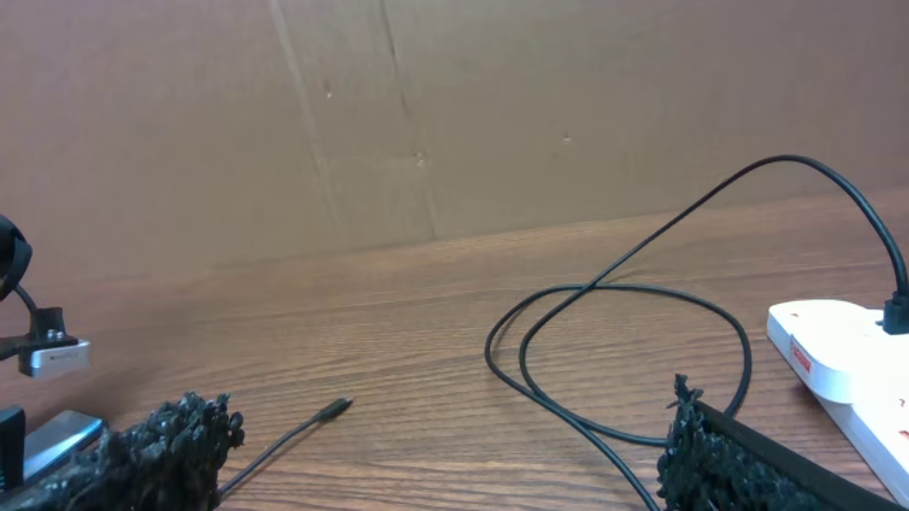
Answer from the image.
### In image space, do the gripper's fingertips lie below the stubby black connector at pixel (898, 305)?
Yes.

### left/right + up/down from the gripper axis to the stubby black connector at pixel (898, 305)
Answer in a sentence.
You'd move 25.9 centimetres right and 6.7 centimetres down.

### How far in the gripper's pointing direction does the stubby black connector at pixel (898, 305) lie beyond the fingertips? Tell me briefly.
15.9 centimetres along the approach axis.

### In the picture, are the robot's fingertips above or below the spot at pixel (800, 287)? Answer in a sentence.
In the picture, the robot's fingertips are below the spot at pixel (800, 287).

